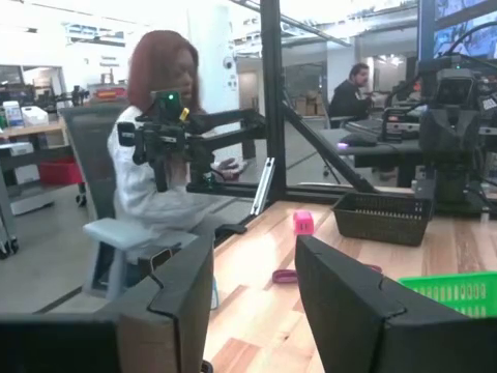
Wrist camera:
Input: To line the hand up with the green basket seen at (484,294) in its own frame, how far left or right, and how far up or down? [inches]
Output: 10.7 inches to the right, 7.1 inches down.
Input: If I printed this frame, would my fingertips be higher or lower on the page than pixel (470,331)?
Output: Higher.
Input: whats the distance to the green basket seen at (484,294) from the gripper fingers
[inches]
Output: ~15.1 inches.
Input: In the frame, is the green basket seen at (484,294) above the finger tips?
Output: No.
